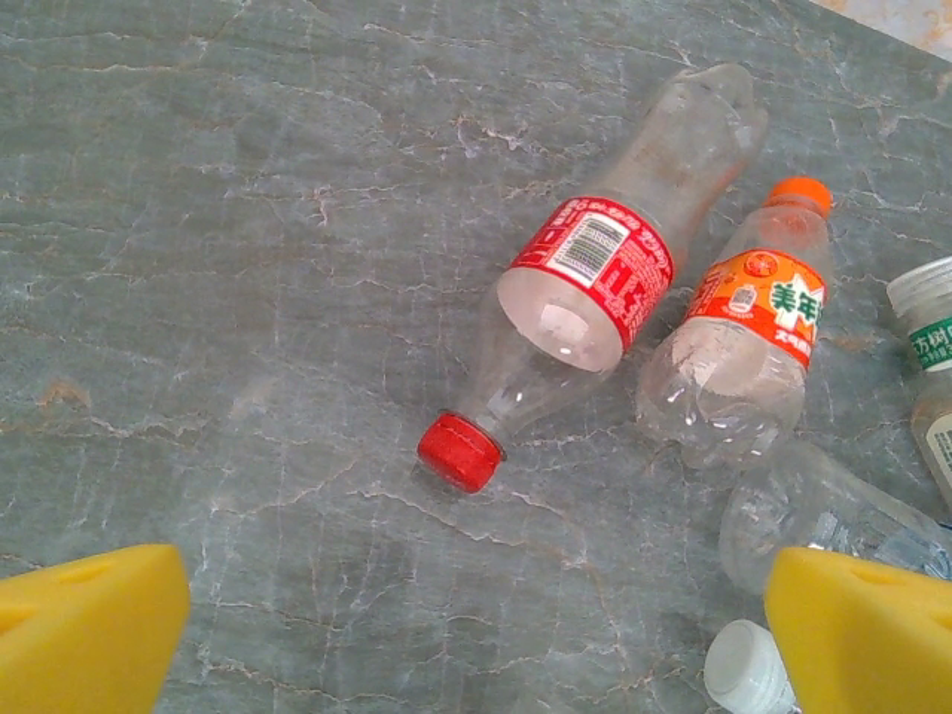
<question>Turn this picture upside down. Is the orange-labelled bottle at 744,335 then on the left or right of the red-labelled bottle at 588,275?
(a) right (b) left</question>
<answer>b</answer>
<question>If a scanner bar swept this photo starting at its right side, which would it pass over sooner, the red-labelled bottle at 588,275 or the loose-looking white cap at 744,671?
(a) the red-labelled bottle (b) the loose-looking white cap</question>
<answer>b</answer>
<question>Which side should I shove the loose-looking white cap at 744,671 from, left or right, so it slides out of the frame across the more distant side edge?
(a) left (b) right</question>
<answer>b</answer>
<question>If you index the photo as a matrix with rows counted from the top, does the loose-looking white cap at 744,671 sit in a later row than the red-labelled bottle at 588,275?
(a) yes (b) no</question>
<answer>a</answer>
